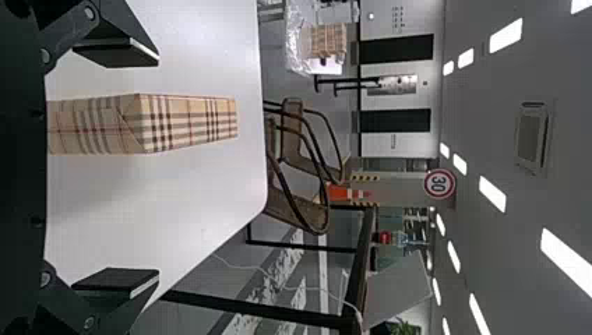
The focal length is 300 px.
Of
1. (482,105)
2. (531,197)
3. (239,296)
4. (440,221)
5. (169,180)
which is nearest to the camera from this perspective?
(169,180)

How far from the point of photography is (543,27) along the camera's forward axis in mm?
3382

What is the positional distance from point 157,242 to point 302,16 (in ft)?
3.52

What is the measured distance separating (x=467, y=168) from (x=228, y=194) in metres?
6.98

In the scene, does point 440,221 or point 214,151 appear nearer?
point 214,151

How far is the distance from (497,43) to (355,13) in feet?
14.81

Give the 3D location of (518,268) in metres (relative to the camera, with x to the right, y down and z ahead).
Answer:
(2.842, 1.341, 3.919)

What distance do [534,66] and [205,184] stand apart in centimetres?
448.3

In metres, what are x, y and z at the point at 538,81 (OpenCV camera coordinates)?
(2.748, -0.979, 3.477)

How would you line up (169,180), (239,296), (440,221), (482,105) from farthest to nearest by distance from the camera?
(440,221), (482,105), (239,296), (169,180)

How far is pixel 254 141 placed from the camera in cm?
53.4

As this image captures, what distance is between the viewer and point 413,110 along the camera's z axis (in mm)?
9856

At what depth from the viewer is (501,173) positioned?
14.769 feet

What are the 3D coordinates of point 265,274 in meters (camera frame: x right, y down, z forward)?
(-0.296, 0.924, 2.581)

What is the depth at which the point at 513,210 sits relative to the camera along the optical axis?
4121 mm

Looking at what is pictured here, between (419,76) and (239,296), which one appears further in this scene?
(419,76)

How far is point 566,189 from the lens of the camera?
9.546 ft

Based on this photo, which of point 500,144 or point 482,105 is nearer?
point 500,144

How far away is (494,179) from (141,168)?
556.0 cm

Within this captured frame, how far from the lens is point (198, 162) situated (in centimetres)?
38.4

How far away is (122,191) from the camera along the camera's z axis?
0.28m

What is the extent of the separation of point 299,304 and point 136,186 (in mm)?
3893

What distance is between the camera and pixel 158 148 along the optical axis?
0.16 meters
